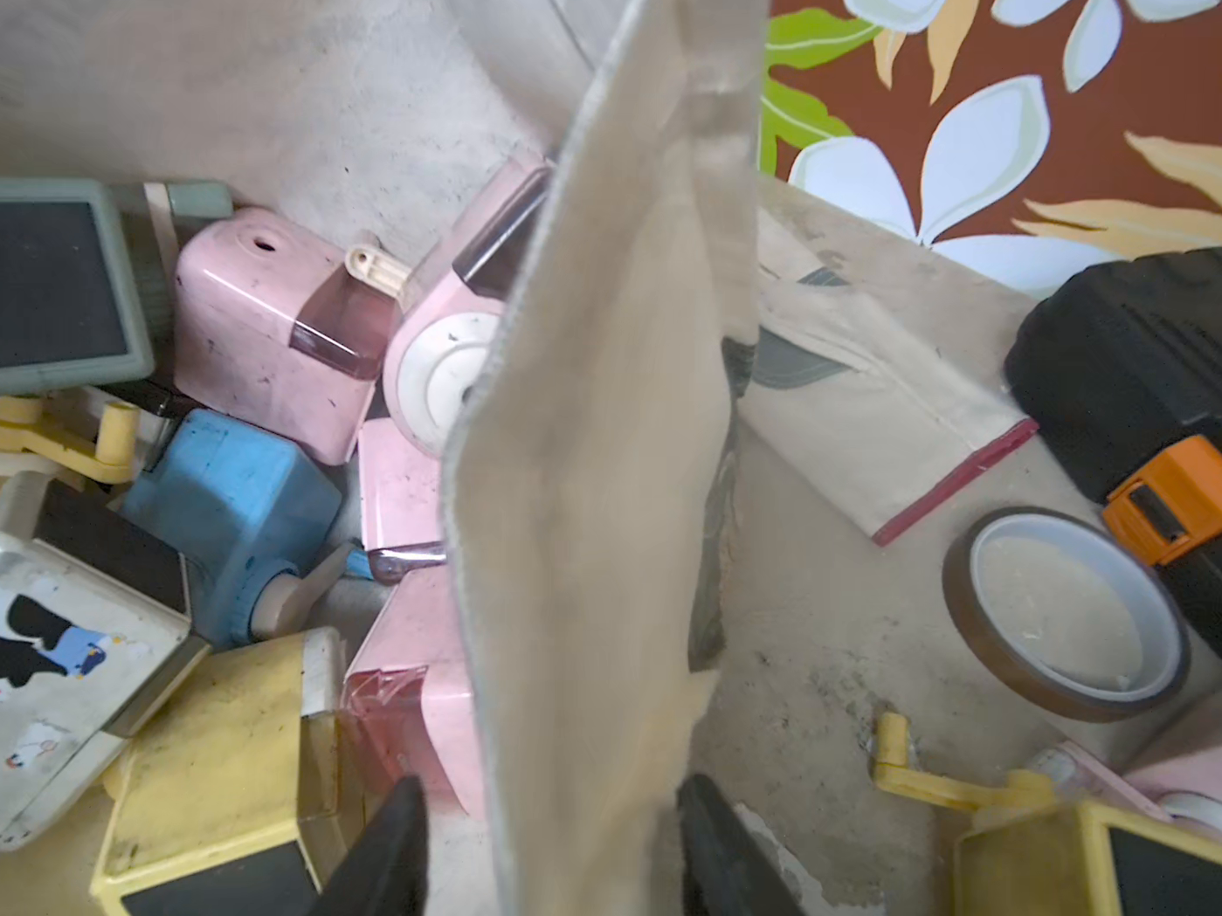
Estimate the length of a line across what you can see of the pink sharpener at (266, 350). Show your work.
Actual size ≈ 7.2 cm
Opposite edges: (233, 417), (322, 240)
Size in the image = √((322 − 233)² + (417 − 240)²) = 198 px
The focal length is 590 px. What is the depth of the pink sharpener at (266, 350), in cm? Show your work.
Distance from the camera = focal length × actual size ÷ size in the image = 590 × 7.2 ÷ 198 = 21.5 cm
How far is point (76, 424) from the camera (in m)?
0.216
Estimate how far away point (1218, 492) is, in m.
0.245
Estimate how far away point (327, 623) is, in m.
0.251
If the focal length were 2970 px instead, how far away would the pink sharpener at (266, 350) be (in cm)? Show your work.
Distance from the camera = focal length × actual size ÷ size in the image = 2970 × 7.2 ÷ 198 = 108.0 cm
